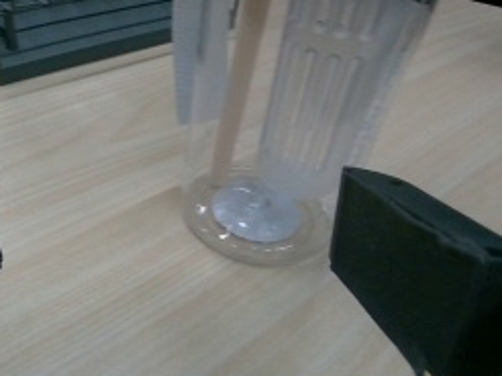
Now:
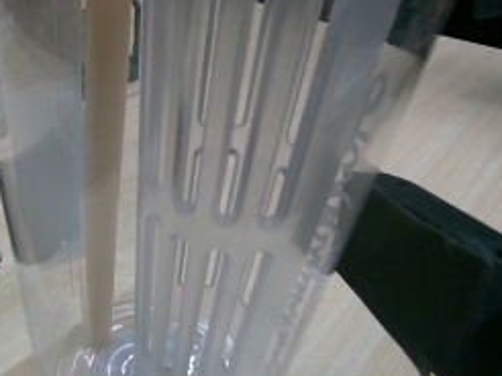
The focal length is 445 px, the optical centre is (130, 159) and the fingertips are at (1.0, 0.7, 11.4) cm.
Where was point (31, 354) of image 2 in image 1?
[179, 184]
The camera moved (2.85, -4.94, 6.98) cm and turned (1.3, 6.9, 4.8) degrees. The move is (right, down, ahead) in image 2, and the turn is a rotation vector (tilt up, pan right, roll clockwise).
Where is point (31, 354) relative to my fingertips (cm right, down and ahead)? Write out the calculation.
Match in image 1: (179, 184)
Lens distortion: small
With the camera's turn undone = (179, 184) rotated by (-1.3, -6.9, -4.8) degrees = (128, 192)
Shift in y = 192 - 354 = -162 px
Pixels from centre = 192 - 159 = 33 px
Depth = (focal length * move down - pixels from centre * move ahead) / shift = (445 * (-4.94) - 33 * 6.98) / (-162) = (-2198.3 - 230.34) / (-162) = -2428.64 / (-162) = 15.0 cm
Right of the camera = (x - centre x) * depth / focal length = (31 - 130) * 15.0 / 445 = -3.3 cm
Down from the camera = (y - centre y) * depth / focal length = (354 - 159) * 15.0 / 445 = 6.6 cm
From the fingertips = (right, down, depth) - fingertips = (-3.3, 6.6, 15.0) - (1.0, 0.7, 11.4) = (-4.3, 5.9, 3.6) cm
Between the fingers? no
